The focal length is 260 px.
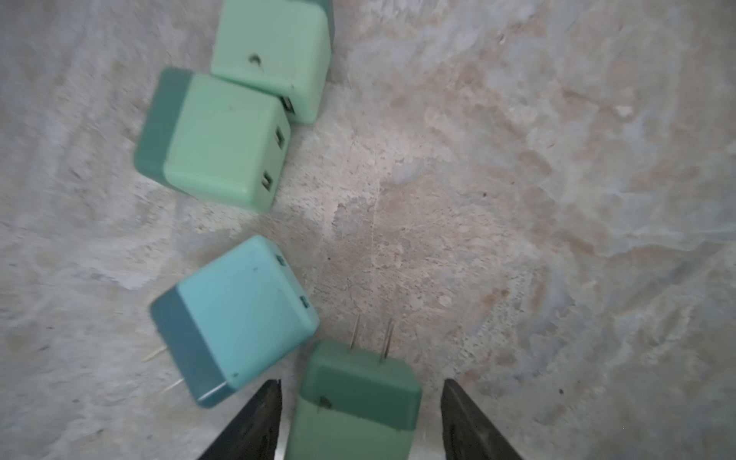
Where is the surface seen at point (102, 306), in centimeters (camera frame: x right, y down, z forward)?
(-11.1, 2.5, 11.2)

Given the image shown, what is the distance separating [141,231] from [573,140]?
20.7cm

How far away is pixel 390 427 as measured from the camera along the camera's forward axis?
3.14 inches

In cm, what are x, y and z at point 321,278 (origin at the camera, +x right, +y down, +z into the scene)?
(-1.6, 1.5, 11.6)

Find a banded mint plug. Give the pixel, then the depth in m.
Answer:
(219, 138), 0.095 m

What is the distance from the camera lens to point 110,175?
118 mm

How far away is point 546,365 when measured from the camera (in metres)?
0.12

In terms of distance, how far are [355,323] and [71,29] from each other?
19.1 cm

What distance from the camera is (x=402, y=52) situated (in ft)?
0.42

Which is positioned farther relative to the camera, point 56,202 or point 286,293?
point 56,202

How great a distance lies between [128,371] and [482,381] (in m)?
0.15

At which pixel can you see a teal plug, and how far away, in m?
(238,315), 0.088 m

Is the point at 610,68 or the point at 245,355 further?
the point at 610,68

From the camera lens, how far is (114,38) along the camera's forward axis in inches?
4.96

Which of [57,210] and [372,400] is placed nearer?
[372,400]

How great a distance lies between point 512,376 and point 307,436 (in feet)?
0.30

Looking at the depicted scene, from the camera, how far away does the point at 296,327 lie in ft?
0.30

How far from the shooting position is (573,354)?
0.12 m

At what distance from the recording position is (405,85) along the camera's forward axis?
0.418ft
